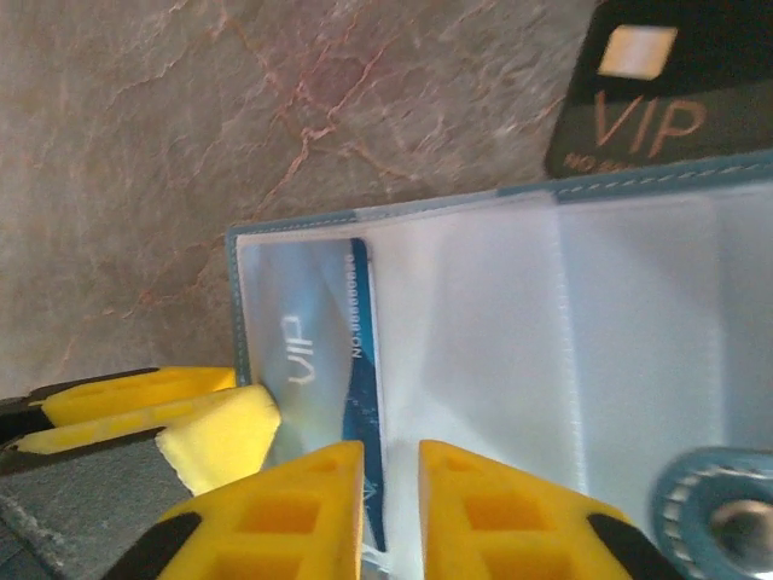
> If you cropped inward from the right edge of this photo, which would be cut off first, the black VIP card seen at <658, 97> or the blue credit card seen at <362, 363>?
the black VIP card
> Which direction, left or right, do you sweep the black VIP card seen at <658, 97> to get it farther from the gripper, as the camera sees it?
right
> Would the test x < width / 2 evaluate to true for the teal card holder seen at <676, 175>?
no
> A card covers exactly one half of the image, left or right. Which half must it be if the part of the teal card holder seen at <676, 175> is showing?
left
